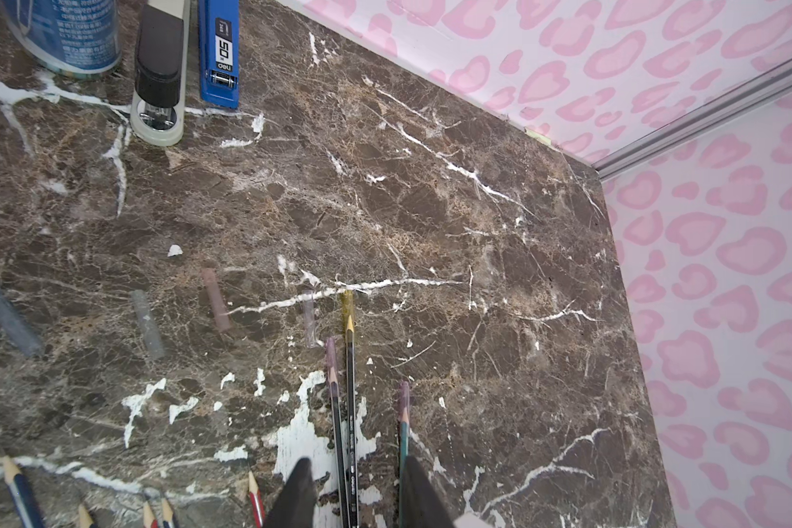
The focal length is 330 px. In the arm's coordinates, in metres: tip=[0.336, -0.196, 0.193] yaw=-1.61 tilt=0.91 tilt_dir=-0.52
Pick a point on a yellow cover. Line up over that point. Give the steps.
Yellow cover: pixel (347, 305)
Where the gripper would land: (234, 428)
Error right in the image ~ 0.092 m
Error up in the image ~ 0.100 m
Image right, in the arm's axes = (cos(yaw), sin(yaw)) = (cos(-1.61), sin(-1.61)) = (-0.039, -0.999)
Image up, in the arm's axes = (-sin(yaw), cos(yaw)) = (0.999, -0.039)
Move = error right * image right + error up * image up = 0.092 * (-0.039, -0.999) + 0.100 * (0.999, -0.039) = (0.096, -0.096) m
Target = tip + move = (0.336, -0.196) + (0.096, -0.096) = (0.432, -0.292) m
Length of the move = sqrt(0.096**2 + (-0.096)**2) = 0.136 m
Already lined up (within 0.02 m)? 0.136 >= 0.02, so no
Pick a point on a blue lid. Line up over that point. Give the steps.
Blue lid: pixel (62, 32)
Where the gripper would land: (234, 428)
Error right in the image ~ -0.140 m
Error up in the image ~ 0.236 m
Image right, in the arm's axes = (cos(yaw), sin(yaw)) = (cos(-1.61), sin(-1.61)) = (-0.039, -0.999)
Image up, in the arm's axes = (-sin(yaw), cos(yaw)) = (0.999, -0.039)
Move = error right * image right + error up * image up = -0.140 * (-0.039, -0.999) + 0.236 * (0.999, -0.039) = (0.241, 0.131) m
Target = tip + move = (0.336, -0.196) + (0.241, 0.131) = (0.577, -0.065) m
Length of the move = sqrt(0.241**2 + 0.131**2) = 0.274 m
Already lined up (within 0.02 m)? 0.274 >= 0.02, so no
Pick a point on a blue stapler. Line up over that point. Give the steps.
Blue stapler: pixel (218, 52)
Where the gripper would land: (234, 428)
Error right in the image ~ -0.049 m
Error up in the image ~ 0.277 m
Image right, in the arm's axes = (cos(yaw), sin(yaw)) = (cos(-1.61), sin(-1.61)) = (-0.039, -0.999)
Image up, in the arm's axes = (-sin(yaw), cos(yaw)) = (0.999, -0.039)
Move = error right * image right + error up * image up = -0.049 * (-0.039, -0.999) + 0.277 * (0.999, -0.039) = (0.279, 0.038) m
Target = tip + move = (0.336, -0.196) + (0.279, 0.038) = (0.615, -0.158) m
Length of the move = sqrt(0.279**2 + 0.038**2) = 0.282 m
Already lined up (within 0.02 m)? 0.282 >= 0.02, so no
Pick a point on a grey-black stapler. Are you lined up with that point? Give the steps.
Grey-black stapler: pixel (158, 73)
Where the gripper would land: (234, 428)
Error right in the image ~ -0.083 m
Error up in the image ~ 0.216 m
Image right, in the arm's axes = (cos(yaw), sin(yaw)) = (cos(-1.61), sin(-1.61)) = (-0.039, -0.999)
Image up, in the arm's axes = (-sin(yaw), cos(yaw)) = (0.999, -0.039)
Move = error right * image right + error up * image up = -0.083 * (-0.039, -0.999) + 0.216 * (0.999, -0.039) = (0.219, 0.074) m
Target = tip + move = (0.336, -0.196) + (0.219, 0.074) = (0.555, -0.122) m
Length of the move = sqrt(0.219**2 + 0.074**2) = 0.231 m
Lined up (within 0.02 m)? 0.231 >= 0.02, so no
